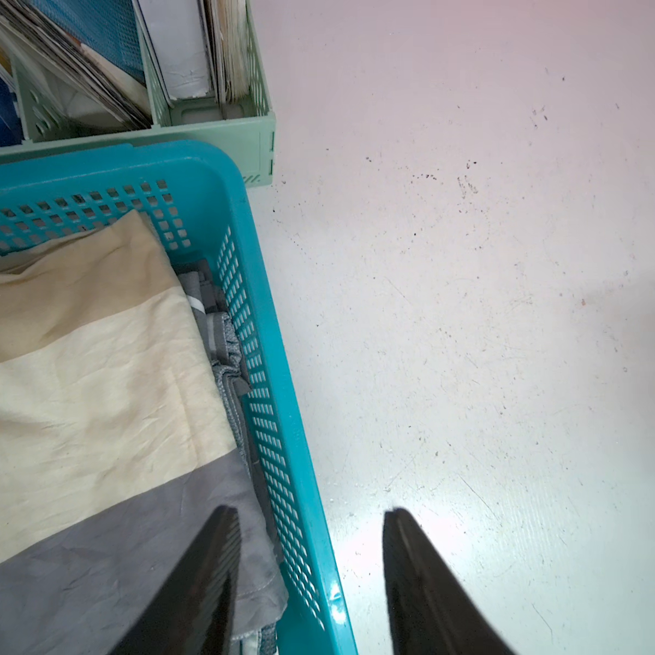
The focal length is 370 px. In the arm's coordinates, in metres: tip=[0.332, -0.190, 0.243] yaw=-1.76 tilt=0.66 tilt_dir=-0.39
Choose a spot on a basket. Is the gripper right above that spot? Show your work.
Basket: pixel (124, 164)
Where the gripper would land: (275, 446)
Error right in the image ≈ -0.096 m
Error up in the image ≈ 0.162 m
Image right, in the arm's axes = (cos(yaw), sin(yaw)) = (cos(-1.76), sin(-1.76)) = (-0.188, -0.982)
Image up, in the arm's axes = (-sin(yaw), cos(yaw)) = (0.982, -0.188)
Move = error right * image right + error up * image up = -0.096 * (-0.188, -0.982) + 0.162 * (0.982, -0.188) = (0.177, 0.064) m
Target = tip + move = (0.332, -0.190) + (0.177, 0.064) = (0.509, -0.126) m
Distance to move = sqrt(0.177^2 + 0.064^2) = 0.188 m
Lined up (within 0.02 m)? 0.188 >= 0.02, so no
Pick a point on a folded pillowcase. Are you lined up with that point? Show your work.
Folded pillowcase: pixel (11, 426)
Where the gripper would land: (275, 446)
Error right in the image ≈ -0.163 m
Error up in the image ≈ 0.015 m
Image right, in the arm's axes = (cos(yaw), sin(yaw)) = (cos(-1.76), sin(-1.76)) = (-0.188, -0.982)
Image up, in the arm's axes = (-sin(yaw), cos(yaw)) = (0.982, -0.188)
Move = error right * image right + error up * image up = -0.163 * (-0.188, -0.982) + 0.015 * (0.982, -0.188) = (0.045, 0.157) m
Target = tip + move = (0.332, -0.190) + (0.045, 0.157) = (0.377, -0.033) m
Distance to move = sqrt(0.045^2 + 0.157^2) = 0.163 m
Lined up (within 0.02 m)? 0.163 >= 0.02, so no
